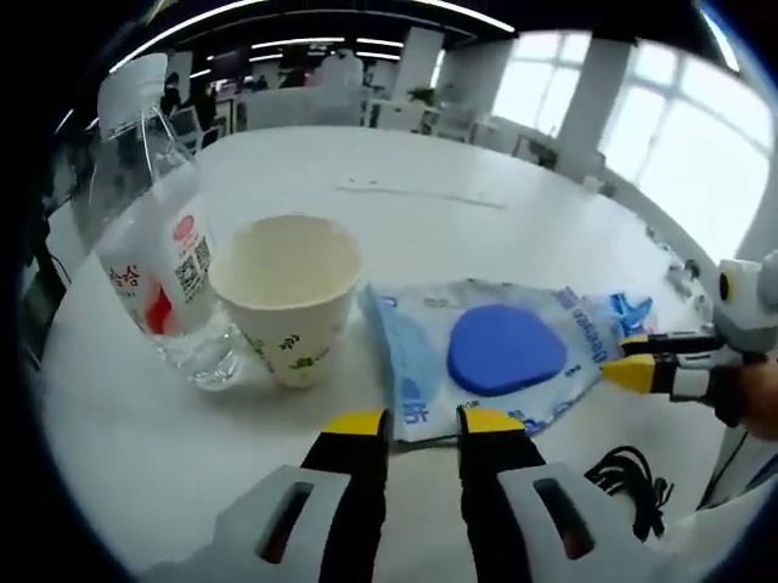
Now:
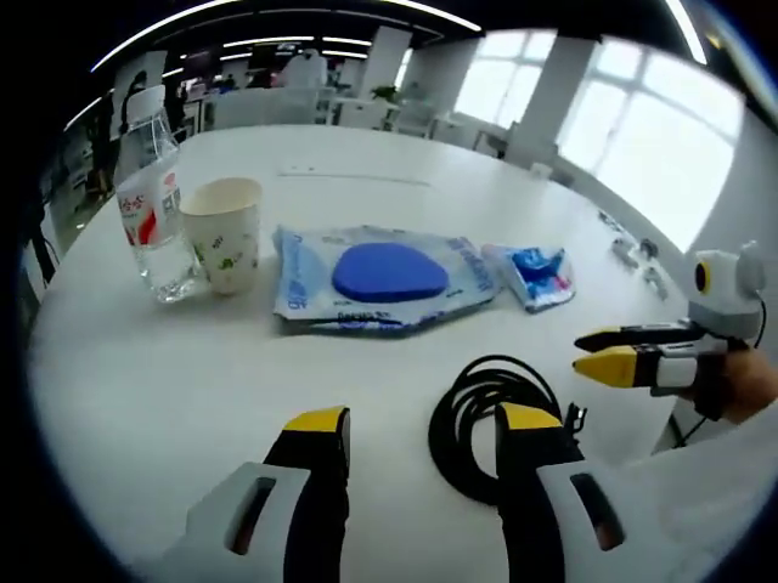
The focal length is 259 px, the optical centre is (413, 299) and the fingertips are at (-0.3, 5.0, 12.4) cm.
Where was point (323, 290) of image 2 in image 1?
[441, 387]
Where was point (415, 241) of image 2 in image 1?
[523, 298]
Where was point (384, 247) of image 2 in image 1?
[497, 311]
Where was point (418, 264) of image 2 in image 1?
[537, 334]
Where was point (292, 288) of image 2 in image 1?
[405, 391]
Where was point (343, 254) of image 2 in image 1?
[454, 326]
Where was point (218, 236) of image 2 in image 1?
[291, 335]
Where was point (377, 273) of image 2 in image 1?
[499, 354]
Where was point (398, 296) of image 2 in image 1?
[523, 384]
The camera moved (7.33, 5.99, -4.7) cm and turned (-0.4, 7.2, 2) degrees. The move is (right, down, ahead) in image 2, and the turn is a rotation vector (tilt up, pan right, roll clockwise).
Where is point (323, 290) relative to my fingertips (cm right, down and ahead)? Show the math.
Same point in image 1: (441, 387)
Lens distortion: small
Without the rotation = (441, 387) rotated by (0.4, -7.2, -2) degrees = (411, 384)
Shift in y = 384 - 290 = 94 px
Pixels from centre = 384 - 299 = 85 px
Depth = (focal length * move down - pixels from centre * move ahead) / shift = (259 * 5.99 - 85 * (-4.7)) / 94 = (1551.41 - (-399.5)) / 94 = 1950.91 / 94 = 20.8 cm
Right of the camera ~ -7.4 cm
Down from the camera ~ -0.7 cm
From the fingertips = (right, down, depth) - fingertips = (-7.4, -0.7, 20.8) - (-0.3, 5.0, 12.4) = (-7.1, -5.7, 8.4) cm
Between the fingers? no
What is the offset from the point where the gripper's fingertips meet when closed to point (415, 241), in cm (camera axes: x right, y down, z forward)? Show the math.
Same point in image 1: (523, 298)
Lens distortion: too large to triangulate
Estimated depth ~ 28.5 cm
Right of the camera ~ 0.2 cm
Down from the camera ~ -6.6 cm
From the fingertips = (right, down, depth) - fingertips = (0.2, -6.6, 28.5) - (-0.3, 5.0, 12.4) = (0.5, -11.6, 16.1) cm
Between the fingers? no
